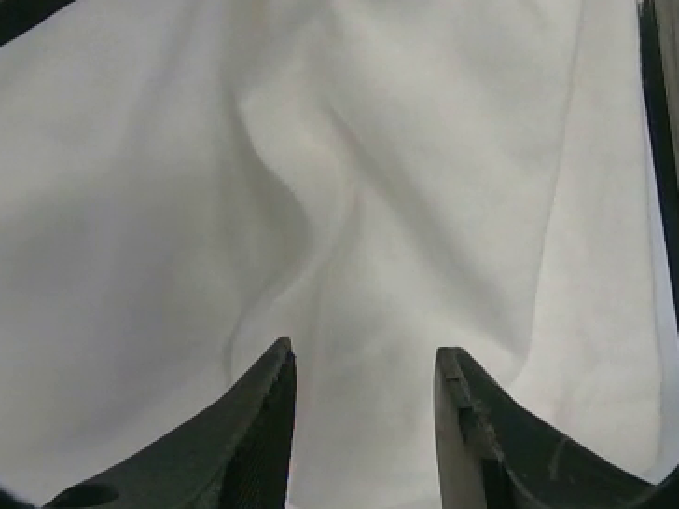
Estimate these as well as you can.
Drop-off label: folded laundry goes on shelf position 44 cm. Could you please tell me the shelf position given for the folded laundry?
44 cm
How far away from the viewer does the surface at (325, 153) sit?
143 mm.
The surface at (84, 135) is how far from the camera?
146 mm.
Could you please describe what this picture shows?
A wrinkled, off-white piece of fabric fills most of the view, with the two dark jaws of a gripper at the bottom edge.
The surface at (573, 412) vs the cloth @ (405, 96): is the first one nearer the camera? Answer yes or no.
No.
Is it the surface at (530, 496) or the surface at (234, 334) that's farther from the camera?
The surface at (234, 334).
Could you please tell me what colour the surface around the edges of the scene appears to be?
Mostly dark, nearly black
